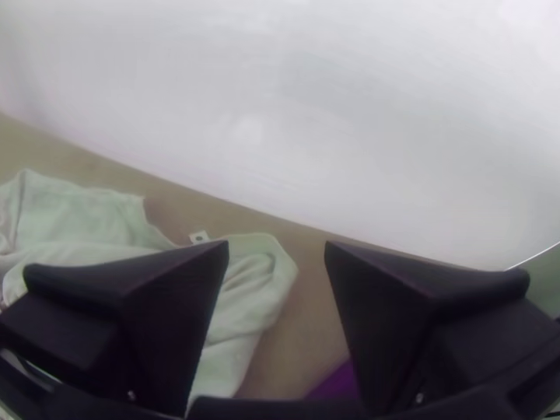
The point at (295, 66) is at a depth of 226 mm.
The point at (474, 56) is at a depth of 165 mm.
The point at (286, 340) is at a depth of 205 mm.
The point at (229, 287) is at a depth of 214 mm.
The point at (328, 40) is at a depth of 197 mm.
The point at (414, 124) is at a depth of 246 mm.
